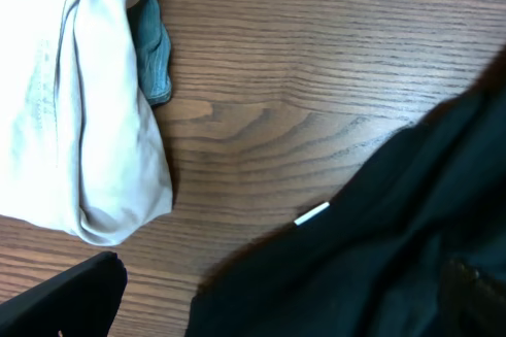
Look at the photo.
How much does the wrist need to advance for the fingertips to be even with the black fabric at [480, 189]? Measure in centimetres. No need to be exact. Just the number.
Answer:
11
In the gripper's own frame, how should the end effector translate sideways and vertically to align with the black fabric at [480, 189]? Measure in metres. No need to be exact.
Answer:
0.13 right, 0.04 down
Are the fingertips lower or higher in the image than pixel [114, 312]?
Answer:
higher
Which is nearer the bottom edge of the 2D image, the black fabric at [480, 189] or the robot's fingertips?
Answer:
the robot's fingertips
